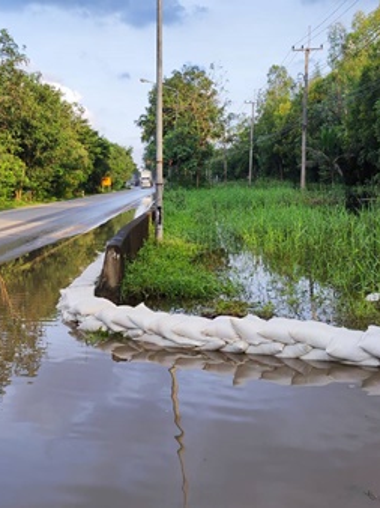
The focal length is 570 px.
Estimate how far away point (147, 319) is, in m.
5.539
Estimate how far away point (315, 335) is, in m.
4.818
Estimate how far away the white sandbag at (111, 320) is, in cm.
580.5
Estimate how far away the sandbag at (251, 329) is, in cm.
503.9
